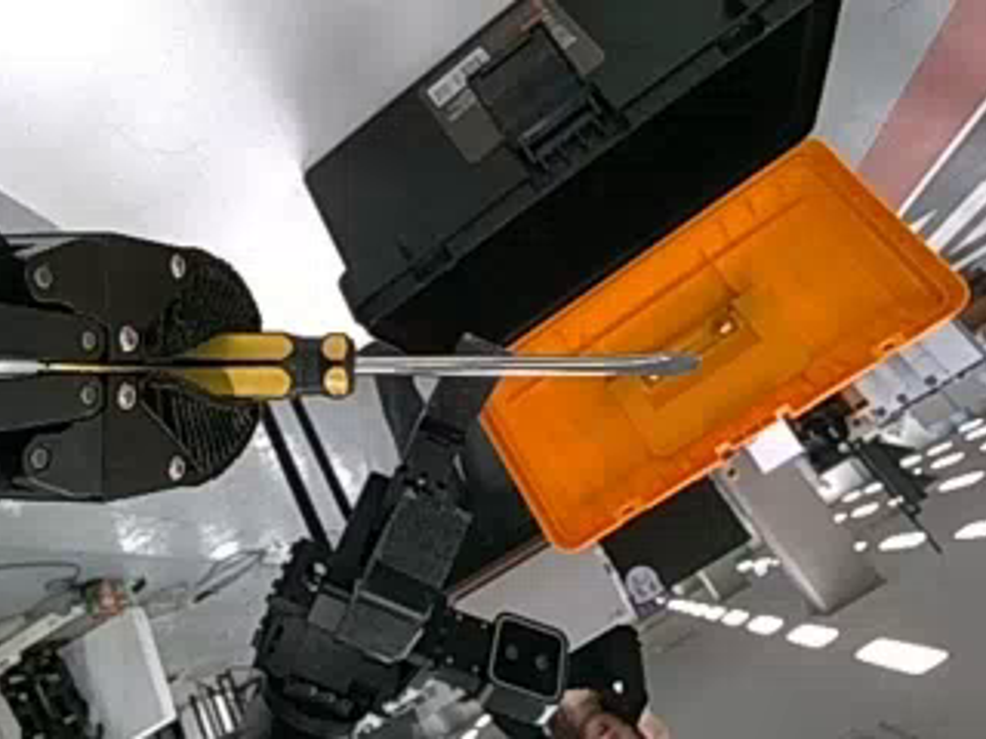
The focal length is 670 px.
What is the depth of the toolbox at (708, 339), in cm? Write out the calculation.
Actual size ≈ 35.6 cm
Endpoints: (510, 467), (896, 218)
Size in pixels = √((896 − 510)² + (467 − 218)²) = 459 px
Distance from the camera = focal length × actual size ÷ size in pixels = 670 × 35.6 ÷ 459 = 52.0 cm
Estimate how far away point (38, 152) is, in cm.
38.7
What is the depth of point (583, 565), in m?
1.546
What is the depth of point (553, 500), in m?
0.567
